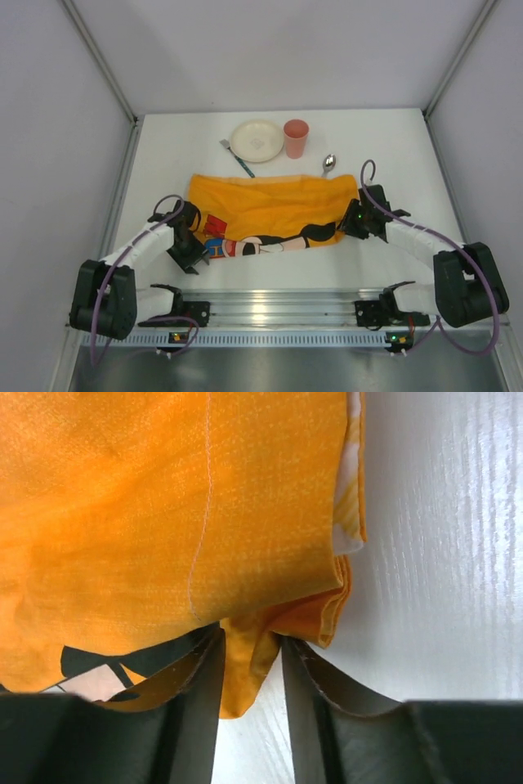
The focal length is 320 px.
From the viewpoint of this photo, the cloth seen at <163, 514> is 13.4 cm away.
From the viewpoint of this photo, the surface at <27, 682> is 22.7 cm away.
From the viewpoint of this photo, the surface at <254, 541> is 10.9 cm away.
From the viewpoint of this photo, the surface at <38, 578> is 17.8 cm away.
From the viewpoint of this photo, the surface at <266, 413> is 10.2 cm away.
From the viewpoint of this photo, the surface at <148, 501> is 13.8 cm away.
